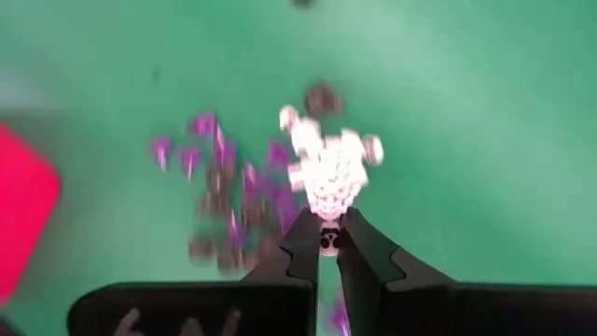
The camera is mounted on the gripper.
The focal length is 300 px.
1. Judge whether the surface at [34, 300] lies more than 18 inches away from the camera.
no
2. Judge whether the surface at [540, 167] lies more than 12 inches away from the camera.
no
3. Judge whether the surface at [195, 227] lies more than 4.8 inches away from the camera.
yes
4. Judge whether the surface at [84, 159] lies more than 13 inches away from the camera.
no
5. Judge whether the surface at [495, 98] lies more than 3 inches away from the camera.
yes
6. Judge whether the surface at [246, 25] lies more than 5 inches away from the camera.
yes
